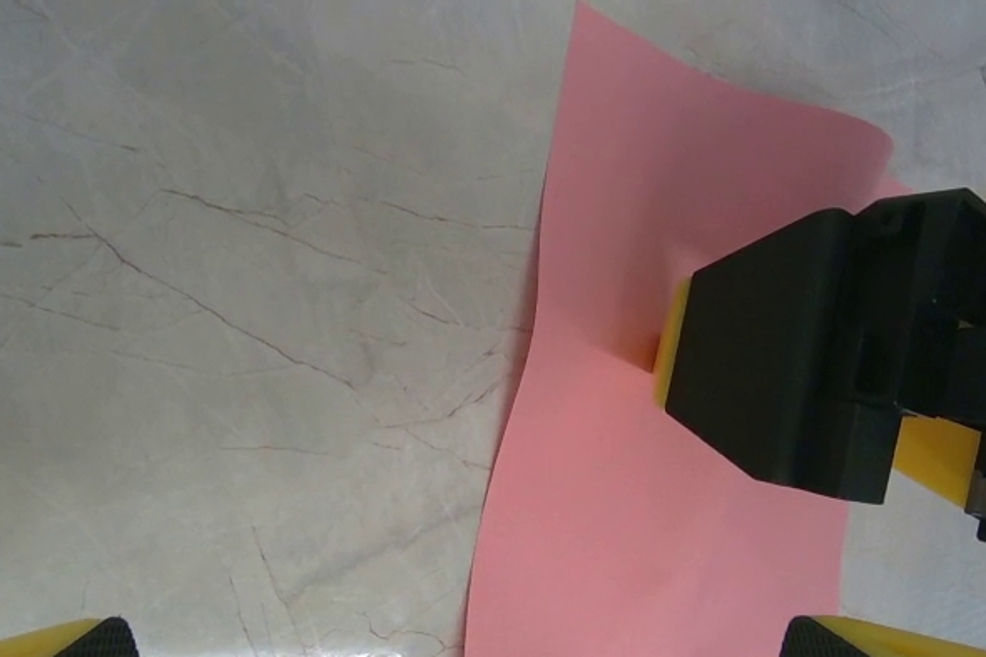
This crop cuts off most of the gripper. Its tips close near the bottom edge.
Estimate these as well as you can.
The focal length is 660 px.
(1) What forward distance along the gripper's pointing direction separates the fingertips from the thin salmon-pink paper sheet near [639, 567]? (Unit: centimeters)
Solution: 10.0
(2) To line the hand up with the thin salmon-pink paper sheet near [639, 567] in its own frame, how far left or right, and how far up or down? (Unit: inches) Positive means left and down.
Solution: -2.4, 2.7
